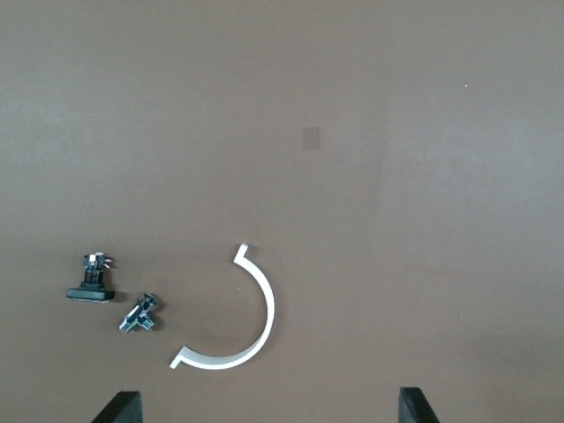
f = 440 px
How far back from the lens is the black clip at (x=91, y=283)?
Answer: 582 mm.
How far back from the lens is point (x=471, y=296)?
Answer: 578 mm.
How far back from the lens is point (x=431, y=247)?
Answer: 577 mm.
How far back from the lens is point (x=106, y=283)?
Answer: 598 mm.
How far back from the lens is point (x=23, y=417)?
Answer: 614 mm.
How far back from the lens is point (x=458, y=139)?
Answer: 568 mm.
